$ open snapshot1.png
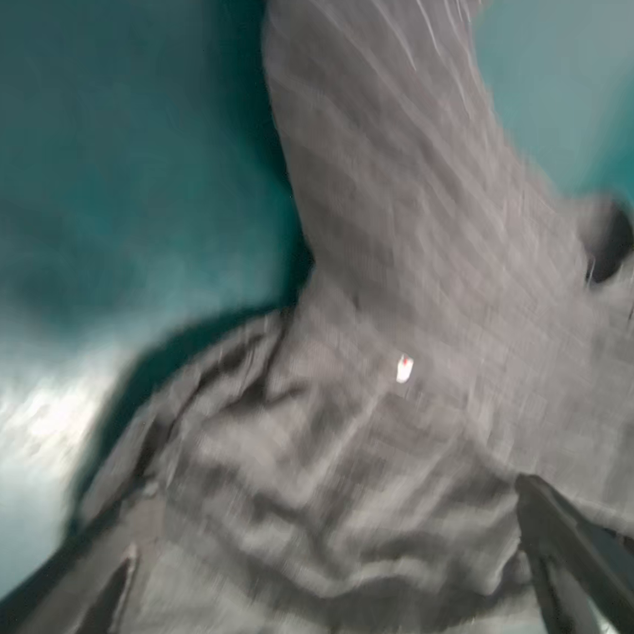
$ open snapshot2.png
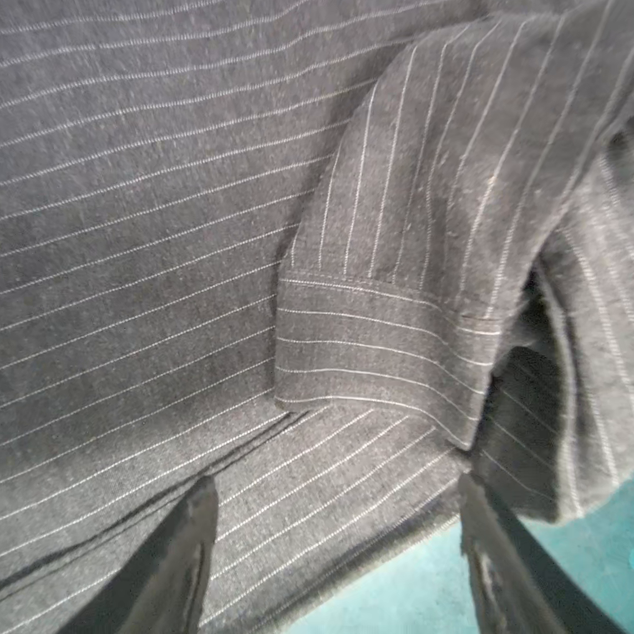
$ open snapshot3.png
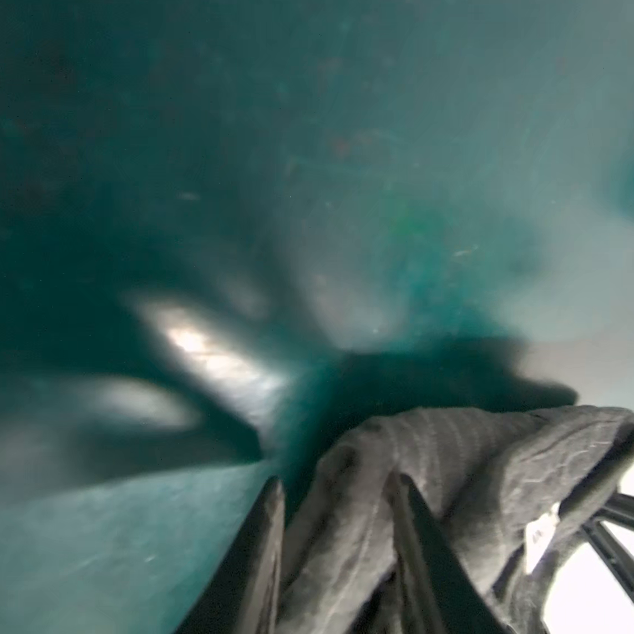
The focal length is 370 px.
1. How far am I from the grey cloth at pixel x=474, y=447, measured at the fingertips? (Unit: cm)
5.4 cm
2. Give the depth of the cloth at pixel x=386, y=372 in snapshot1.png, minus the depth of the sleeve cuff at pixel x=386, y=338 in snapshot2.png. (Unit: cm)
2.5 cm
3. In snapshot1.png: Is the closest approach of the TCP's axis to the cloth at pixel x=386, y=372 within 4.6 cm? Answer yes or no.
Yes
